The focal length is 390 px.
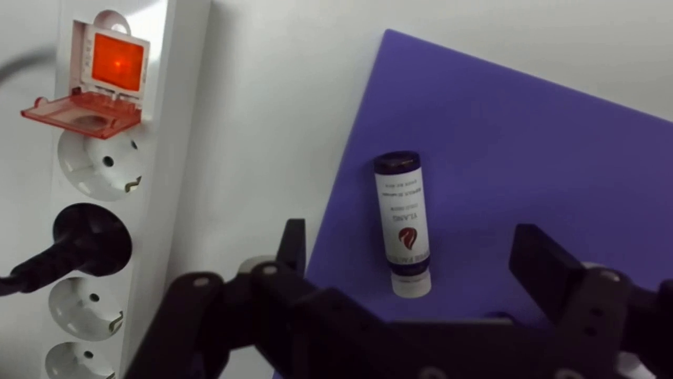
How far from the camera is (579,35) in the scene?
0.620 feet

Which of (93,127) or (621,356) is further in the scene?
(621,356)

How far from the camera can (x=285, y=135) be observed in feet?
0.69

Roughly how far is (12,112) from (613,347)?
282 millimetres

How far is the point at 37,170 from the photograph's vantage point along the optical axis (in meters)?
0.22

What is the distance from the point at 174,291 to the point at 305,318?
3.9 centimetres

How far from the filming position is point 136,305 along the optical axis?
0.682 ft

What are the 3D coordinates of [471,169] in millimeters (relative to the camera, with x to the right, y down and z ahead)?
(73, -12, 210)

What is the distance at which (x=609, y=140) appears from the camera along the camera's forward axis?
20.2 centimetres

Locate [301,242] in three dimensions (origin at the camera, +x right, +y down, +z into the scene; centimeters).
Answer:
(-1.3, 1.8, 13.9)

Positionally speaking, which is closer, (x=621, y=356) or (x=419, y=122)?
(x=419, y=122)

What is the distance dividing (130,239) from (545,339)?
0.18 metres

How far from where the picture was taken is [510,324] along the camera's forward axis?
9.6 cm

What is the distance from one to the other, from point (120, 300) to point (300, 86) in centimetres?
14.8

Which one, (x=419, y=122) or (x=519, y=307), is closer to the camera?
(x=419, y=122)

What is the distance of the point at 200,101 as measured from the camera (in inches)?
8.17

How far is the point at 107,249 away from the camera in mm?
187

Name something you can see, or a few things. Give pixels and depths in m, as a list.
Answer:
- bottle (404, 216): 0.196 m
- black plug (92, 239): 0.182 m
